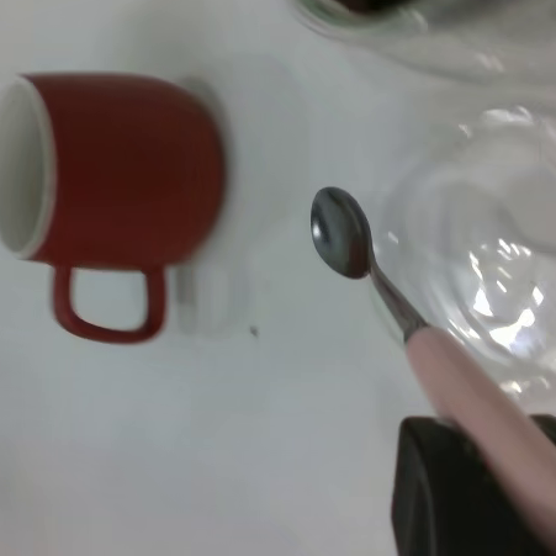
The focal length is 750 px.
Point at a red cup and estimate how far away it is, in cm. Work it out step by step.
Position in the image: (107, 162)
Edges: (106, 75), (106, 342)
Size in pixels = 342 - 75 = 267 px
Real size ≈ 12.1 cm
Distance from the camera = focal length * real size / size in pixels = 750 * 12.1 / 267 = 34.0 cm
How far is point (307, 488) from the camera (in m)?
0.316
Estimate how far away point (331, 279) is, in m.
0.301
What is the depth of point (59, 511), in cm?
51.5
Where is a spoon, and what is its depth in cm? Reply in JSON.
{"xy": [543, 482], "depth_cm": 11.1}
